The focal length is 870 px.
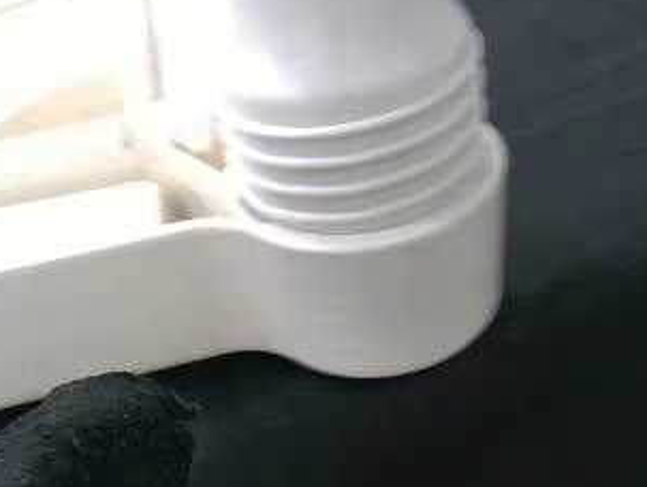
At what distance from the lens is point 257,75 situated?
0.180 meters

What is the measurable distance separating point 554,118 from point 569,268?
0.085 m

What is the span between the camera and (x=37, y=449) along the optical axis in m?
0.075

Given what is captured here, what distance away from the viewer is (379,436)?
0.695 ft

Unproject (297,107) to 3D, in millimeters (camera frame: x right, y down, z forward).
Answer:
(-5, -26, 176)

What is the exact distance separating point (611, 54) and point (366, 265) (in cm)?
18.9

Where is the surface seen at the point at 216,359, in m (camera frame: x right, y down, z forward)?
(-0.027, 0.030, 0.220)

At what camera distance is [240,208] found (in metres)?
0.200

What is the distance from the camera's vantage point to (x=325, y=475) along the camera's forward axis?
0.686 ft

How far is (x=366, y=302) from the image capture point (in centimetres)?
19.6

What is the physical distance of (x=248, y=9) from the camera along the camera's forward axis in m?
0.178

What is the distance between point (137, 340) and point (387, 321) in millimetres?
59

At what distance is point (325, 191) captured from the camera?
7.22 inches

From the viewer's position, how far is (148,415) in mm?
89

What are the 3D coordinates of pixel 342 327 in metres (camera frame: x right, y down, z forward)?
(0.005, 0.020, 0.202)
